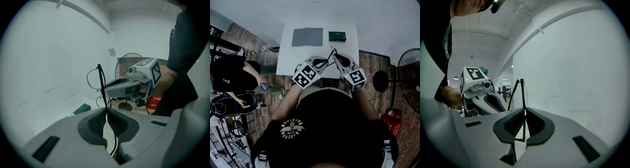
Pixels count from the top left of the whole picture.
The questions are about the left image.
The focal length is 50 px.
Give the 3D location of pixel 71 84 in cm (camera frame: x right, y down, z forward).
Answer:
(-39.0, 1.5, 50.7)

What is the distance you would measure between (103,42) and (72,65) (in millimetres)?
897

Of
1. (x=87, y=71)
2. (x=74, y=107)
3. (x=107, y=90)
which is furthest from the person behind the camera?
(x=87, y=71)

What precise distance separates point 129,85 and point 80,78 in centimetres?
62.4

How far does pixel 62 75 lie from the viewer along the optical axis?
15.82 inches

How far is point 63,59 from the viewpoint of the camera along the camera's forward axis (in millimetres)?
385

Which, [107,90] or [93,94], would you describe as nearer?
[107,90]

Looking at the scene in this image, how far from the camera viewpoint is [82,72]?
61.9cm

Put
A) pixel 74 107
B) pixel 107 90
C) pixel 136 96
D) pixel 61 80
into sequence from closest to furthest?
pixel 107 90, pixel 136 96, pixel 61 80, pixel 74 107

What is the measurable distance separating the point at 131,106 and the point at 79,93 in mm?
1612

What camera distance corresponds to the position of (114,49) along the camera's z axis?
121.0 cm

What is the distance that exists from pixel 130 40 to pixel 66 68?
1536mm

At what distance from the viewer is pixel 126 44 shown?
3.443 feet

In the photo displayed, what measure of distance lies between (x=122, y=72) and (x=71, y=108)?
5.073 feet

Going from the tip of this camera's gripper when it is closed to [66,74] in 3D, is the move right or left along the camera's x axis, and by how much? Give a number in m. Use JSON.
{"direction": "left", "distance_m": 0.420}

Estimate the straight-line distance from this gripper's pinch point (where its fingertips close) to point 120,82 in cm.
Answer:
9.9

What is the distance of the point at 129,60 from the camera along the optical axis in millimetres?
1255

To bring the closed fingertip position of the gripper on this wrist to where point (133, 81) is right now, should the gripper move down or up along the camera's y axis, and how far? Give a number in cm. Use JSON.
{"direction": "up", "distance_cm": 6.0}

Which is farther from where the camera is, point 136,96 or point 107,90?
point 136,96

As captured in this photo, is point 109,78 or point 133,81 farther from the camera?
point 109,78

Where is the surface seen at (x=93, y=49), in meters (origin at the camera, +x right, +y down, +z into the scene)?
(-0.202, -0.565, 0.713)

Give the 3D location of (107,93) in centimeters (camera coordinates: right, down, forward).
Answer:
(0.5, 2.6, 12.5)

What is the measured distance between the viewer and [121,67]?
1.442 meters

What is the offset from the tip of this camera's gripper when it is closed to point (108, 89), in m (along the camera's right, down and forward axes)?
(0.001, -0.039, 0.013)

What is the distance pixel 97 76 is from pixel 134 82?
2.743 feet

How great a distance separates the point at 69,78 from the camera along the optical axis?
476 mm

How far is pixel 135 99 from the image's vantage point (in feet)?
0.469
